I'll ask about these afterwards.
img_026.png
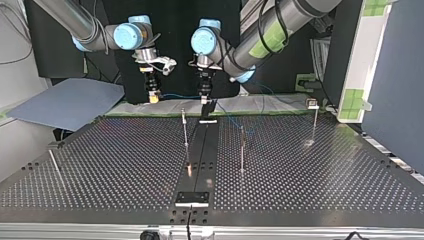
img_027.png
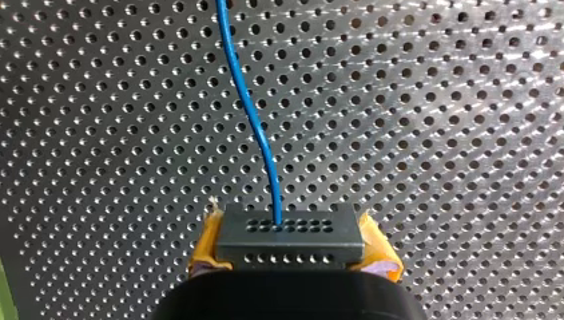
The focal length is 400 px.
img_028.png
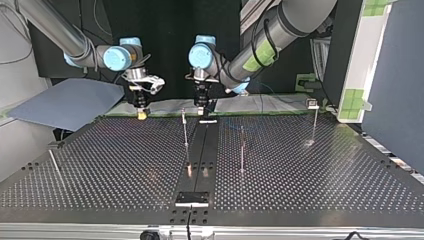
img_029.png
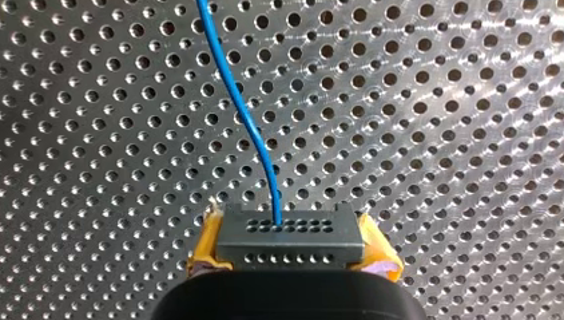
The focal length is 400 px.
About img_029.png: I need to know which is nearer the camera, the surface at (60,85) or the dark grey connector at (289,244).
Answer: dark grey connector at (289,244)
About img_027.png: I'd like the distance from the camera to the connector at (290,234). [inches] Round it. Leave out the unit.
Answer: 5
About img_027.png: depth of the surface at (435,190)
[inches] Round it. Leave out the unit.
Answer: 14
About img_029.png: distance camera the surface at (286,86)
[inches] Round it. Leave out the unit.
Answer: 11
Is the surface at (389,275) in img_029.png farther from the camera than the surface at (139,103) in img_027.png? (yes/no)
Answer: No
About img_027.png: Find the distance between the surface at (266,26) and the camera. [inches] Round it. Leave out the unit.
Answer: 13
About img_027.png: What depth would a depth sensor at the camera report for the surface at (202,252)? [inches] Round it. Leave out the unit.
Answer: 5
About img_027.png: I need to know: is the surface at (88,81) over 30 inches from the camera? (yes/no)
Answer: No
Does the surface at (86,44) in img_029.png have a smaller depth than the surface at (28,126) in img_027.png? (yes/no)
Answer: Yes
